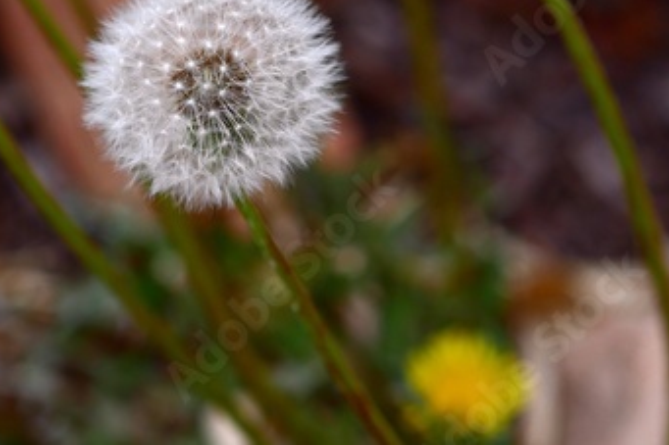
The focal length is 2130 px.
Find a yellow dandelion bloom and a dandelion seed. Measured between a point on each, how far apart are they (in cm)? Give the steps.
Yellow dandelion bloom: at (467, 383), depth ~ 53.0 cm
Dandelion seed: at (212, 83), depth ~ 36.7 cm
Difference in the image plane ~ 9.8 cm
Depth difference = 53.0 - 36.7 = 16.3 cm
Total distance = sqrt(difference in the image plane**2 + depth difference**2) = sqrt(9.8**2 + 16.3**2) = 19.0 cm
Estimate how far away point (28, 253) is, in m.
0.686
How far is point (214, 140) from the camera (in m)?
0.368
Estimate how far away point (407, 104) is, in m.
0.713
